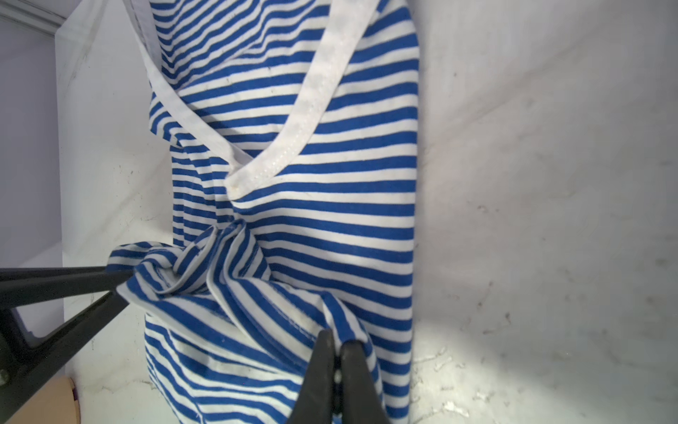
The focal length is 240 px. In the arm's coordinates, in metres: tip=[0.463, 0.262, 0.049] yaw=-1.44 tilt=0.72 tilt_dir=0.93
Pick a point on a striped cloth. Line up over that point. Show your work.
Striped cloth: pixel (283, 83)
Where the gripper would land: (336, 343)
Error right in the image ≈ -0.039 m
Error up in the image ≈ 0.112 m
Image right, in the arm's axes = (cos(yaw), sin(yaw)) = (cos(-1.44), sin(-1.44)) = (0.130, -0.991)
Image up, in the arm's axes = (-sin(yaw), cos(yaw)) = (0.991, 0.130)
Move = error right × image right + error up × image up = -0.039 × (0.130, -0.991) + 0.112 × (0.991, 0.130) = (0.106, 0.053) m
Goal = tip + move = (0.463, 0.262) + (0.106, 0.053) = (0.569, 0.315) m
Distance to move = √(0.106² + 0.053²) = 0.119 m
Lined up to begin with (within 0.02 m)? 0.119 ≥ 0.02, so no
